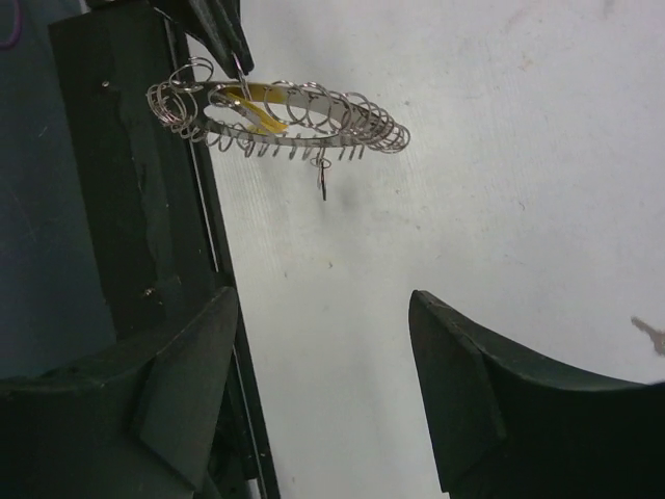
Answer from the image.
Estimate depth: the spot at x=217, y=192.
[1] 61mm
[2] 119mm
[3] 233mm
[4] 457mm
[4] 457mm
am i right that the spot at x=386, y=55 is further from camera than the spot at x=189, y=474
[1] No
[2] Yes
[2] Yes
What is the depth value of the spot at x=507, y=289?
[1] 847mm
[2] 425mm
[2] 425mm
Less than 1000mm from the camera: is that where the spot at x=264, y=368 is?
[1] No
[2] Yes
[2] Yes
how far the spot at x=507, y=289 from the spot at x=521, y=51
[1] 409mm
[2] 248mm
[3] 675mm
[2] 248mm
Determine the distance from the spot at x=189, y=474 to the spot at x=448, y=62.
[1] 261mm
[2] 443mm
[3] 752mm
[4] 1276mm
[2] 443mm
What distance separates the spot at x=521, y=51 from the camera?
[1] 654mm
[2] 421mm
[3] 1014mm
[2] 421mm
